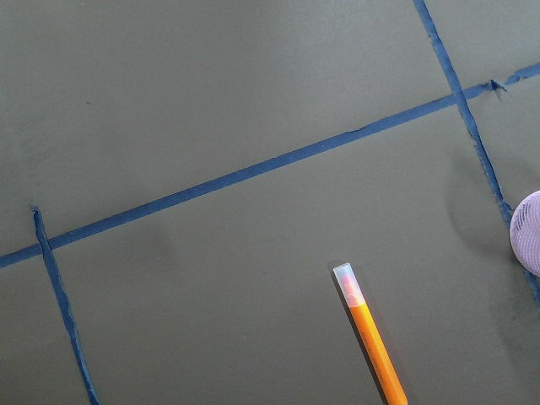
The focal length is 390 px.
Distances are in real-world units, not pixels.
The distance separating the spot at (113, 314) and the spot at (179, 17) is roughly 28 cm.
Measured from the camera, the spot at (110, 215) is 35 cm away.
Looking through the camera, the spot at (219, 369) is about 35 cm away.
